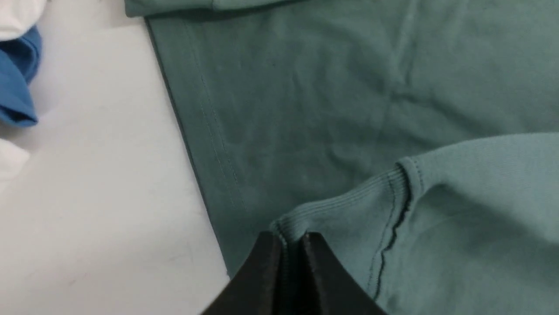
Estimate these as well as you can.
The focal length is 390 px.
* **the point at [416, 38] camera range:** 24.6cm
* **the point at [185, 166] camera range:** 24.5cm
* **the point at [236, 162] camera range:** 24.1cm
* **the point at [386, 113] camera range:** 24.1cm
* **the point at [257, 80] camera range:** 25.1cm
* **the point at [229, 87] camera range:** 25.0cm
